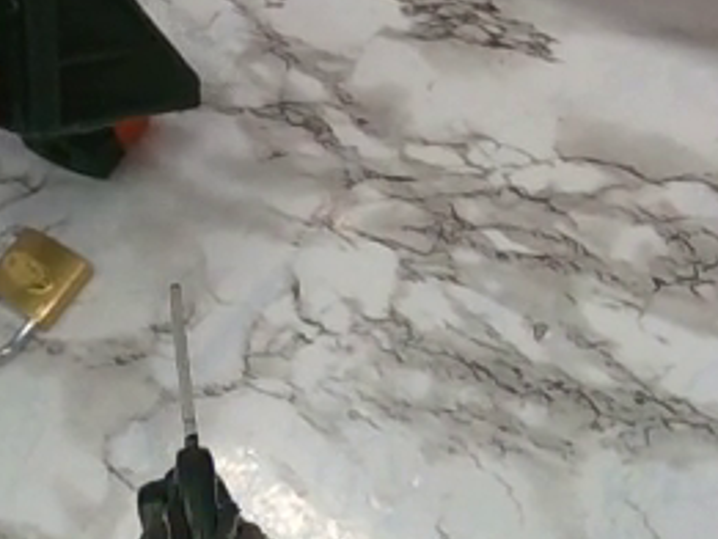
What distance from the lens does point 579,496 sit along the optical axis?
13.75 inches

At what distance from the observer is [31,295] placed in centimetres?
42.0

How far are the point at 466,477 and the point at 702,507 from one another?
0.074 metres

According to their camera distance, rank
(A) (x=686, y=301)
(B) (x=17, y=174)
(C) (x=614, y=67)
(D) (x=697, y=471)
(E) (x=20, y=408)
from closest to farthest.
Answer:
1. (D) (x=697, y=471)
2. (A) (x=686, y=301)
3. (E) (x=20, y=408)
4. (C) (x=614, y=67)
5. (B) (x=17, y=174)

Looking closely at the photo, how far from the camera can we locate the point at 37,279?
422 mm

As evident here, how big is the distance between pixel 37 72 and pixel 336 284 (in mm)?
131

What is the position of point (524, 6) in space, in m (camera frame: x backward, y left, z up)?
(-0.457, -0.065, 0.104)

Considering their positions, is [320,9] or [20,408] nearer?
[20,408]

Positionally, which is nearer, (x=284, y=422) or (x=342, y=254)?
(x=284, y=422)

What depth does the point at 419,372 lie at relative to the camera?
38.2 centimetres

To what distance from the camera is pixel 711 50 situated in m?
0.427

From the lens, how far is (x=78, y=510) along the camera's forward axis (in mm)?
380

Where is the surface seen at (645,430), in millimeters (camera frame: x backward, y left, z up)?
(-357, -92, -53)

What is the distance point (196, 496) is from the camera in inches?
5.57

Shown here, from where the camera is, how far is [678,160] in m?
0.406

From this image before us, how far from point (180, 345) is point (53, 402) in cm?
5.5

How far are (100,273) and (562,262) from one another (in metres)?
0.180

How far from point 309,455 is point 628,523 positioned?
108mm

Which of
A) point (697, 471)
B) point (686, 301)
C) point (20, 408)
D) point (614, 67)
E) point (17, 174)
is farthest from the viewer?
point (17, 174)

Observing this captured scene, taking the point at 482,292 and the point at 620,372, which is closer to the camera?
the point at 620,372

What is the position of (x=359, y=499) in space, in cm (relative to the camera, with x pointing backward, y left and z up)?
(-36.2, 0.0, -7.8)

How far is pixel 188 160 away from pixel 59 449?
0.434 ft

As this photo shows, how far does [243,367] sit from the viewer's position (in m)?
0.397
